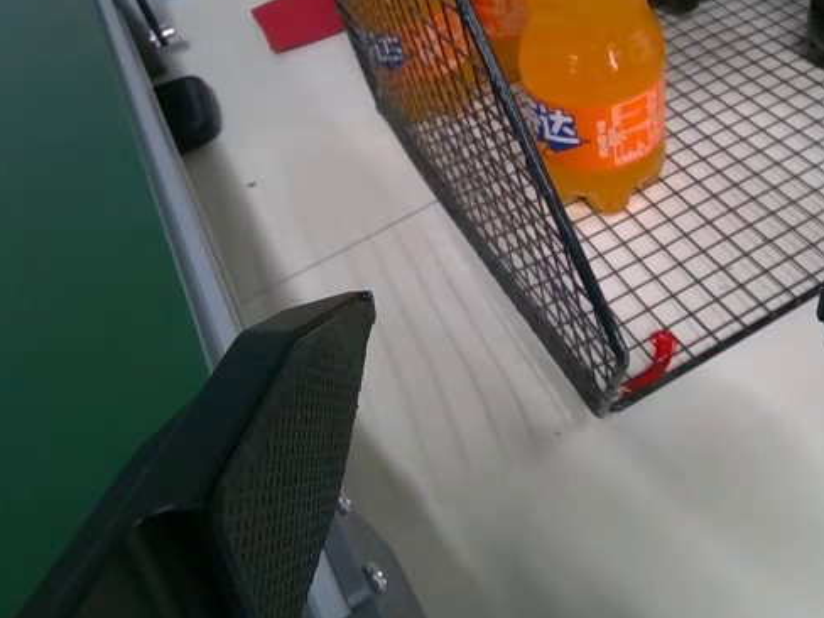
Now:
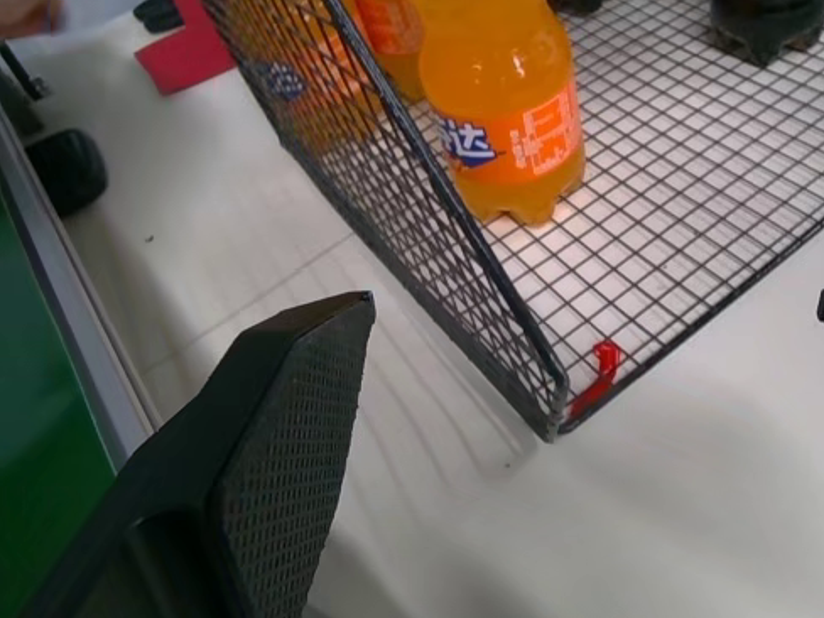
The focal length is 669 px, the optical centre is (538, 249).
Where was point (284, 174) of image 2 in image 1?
[377, 138]
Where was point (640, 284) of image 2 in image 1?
[704, 281]
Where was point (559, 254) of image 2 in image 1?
[629, 243]
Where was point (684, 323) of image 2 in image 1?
[742, 324]
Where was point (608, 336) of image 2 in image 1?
[667, 327]
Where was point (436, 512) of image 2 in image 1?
[487, 466]
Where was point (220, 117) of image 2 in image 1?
[325, 77]
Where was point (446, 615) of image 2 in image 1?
[487, 558]
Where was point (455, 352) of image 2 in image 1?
[520, 322]
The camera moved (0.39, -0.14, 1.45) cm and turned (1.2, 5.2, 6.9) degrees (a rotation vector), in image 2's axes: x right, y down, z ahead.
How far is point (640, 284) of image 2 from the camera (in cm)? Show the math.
Same point in image 1: (704, 281)
Lens distortion: small
Corrected for the turn = (704, 281) rotated by (-1.2, -5.2, -6.9) degrees = (644, 278)
Parallax in y = 278 - 284 = -6 px, too small to triangulate
Depth: about 26.9 cm
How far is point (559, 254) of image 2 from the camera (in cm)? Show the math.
Same point in image 1: (629, 243)
Lens distortion: small
Corrected for the turn = (629, 243) rotated by (-1.2, -5.2, -6.9) degrees = (567, 250)
Parallax in x = 567 - 559 = 8 px, too small to triangulate
Depth: about 28.7 cm
